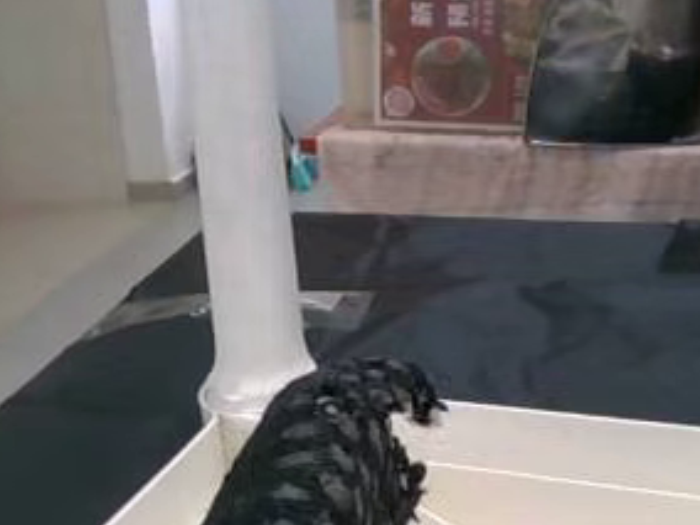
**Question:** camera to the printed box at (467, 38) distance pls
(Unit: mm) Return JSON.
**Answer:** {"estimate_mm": 1093}

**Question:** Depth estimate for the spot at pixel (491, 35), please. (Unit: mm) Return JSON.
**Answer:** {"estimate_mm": 1085}

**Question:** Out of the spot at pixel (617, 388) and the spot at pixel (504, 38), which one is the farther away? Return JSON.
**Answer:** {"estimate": "spot at pixel (504, 38)"}

